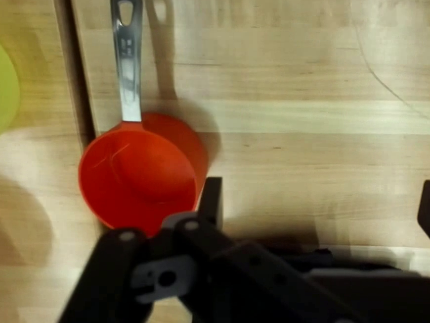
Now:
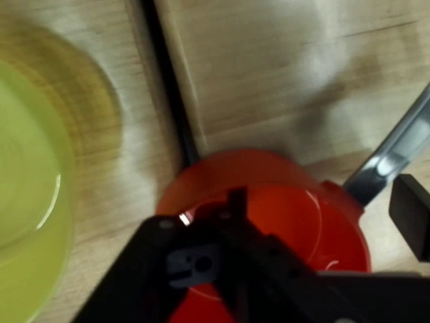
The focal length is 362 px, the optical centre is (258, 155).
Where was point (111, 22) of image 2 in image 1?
[49, 27]
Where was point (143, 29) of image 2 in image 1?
[67, 34]
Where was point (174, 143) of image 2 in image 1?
[77, 99]
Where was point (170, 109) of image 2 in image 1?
[78, 79]
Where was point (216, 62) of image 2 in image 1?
[101, 61]
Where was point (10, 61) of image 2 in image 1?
out of view
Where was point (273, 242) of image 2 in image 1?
on the gripper
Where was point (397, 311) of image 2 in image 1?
on the gripper
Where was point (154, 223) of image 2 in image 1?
on the gripper
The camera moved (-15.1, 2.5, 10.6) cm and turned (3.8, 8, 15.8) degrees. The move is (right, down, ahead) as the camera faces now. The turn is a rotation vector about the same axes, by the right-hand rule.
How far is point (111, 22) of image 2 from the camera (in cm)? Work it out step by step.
In image 1: (49, 27)
Lens distortion: small
With the camera's turn undone = (49, 27) rotated by (-3.8, -8, -15.8) degrees = (-47, 115)
Shift in x = -47 - 111 = -158 px
Pixels from centre = -47 - 258 = -305 px
Depth = (focal length · move right - pixels from centre · move ahead) / shift = (362 · (-15.1) - (-305) · 10.6) / (-158) = (-5466.2 - (-3233)) / (-158) = -2233.2 / (-158) = 14.1 cm
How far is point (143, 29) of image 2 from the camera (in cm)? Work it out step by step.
In image 1: (67, 34)
Lens distortion: small
With the camera's turn undone = (67, 34) rotated by (-3.8, -8, -15.8) degrees = (-25, 118)
Shift in x = -25 - 143 = -168 px
Pixels from centre = -25 - 258 = -283 px
Depth = (focal length · move right - pixels from centre · move ahead) / shift = (362 · (-15.1) - (-283) · 10.6) / (-168) = (-5466.2 - (-2999.8)) / (-168) = -2466.4 / (-168) = 14.7 cm
